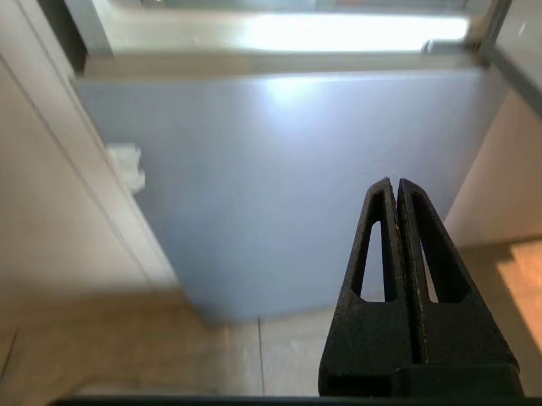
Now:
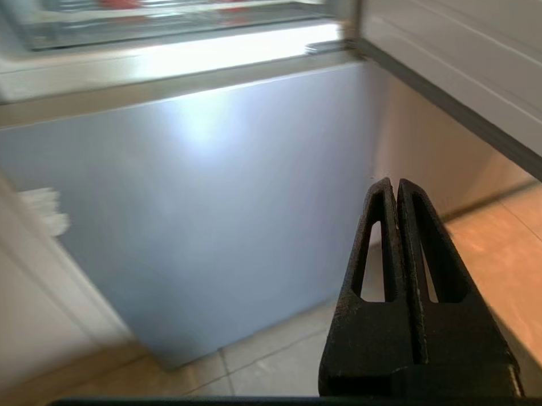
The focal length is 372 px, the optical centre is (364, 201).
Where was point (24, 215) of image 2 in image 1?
[109, 162]
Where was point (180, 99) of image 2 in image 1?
[277, 81]
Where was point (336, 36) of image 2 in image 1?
[463, 34]
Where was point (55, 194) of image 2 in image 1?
[137, 153]
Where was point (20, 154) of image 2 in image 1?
[115, 112]
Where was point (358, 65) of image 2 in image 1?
[478, 74]
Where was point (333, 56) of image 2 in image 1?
[453, 59]
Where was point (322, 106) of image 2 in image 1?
[425, 111]
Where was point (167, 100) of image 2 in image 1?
[264, 80]
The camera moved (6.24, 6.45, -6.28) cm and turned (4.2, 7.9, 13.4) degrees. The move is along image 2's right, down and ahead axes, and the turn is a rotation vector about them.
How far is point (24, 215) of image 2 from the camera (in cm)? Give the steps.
Same point in image 1: (109, 162)
Lens distortion: small
With the camera's turn undone = (109, 162) rotated by (-4.2, -7.9, -13.4) degrees = (26, 260)
Shift in y = 260 - 215 = 45 px
Pixels from centre = 260 - 201 = 59 px
Depth = (focal length * move down - pixels from centre * move ahead) / shift = (372 * 6.45 - 59 * (-6.28)) / 45 = (2399.4 - (-370.52)) / 45 = 2769.92 / 45 = 61.6 cm
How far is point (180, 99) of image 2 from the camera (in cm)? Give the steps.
Same point in image 1: (277, 81)
Lens distortion: small
With the camera's turn undone = (277, 81) rotated by (-4.2, -7.9, -13.4) degrees = (200, 135)
Shift in y = 135 - 99 = 36 px
Pixels from centre = 135 - 201 = -66 px
Depth = (focal length * move down - pixels from centre * move ahead) / shift = (372 * 6.45 - (-66) * (-6.28)) / 36 = (2399.4 - 414.48) / 36 = 1984.92 / 36 = 55.1 cm
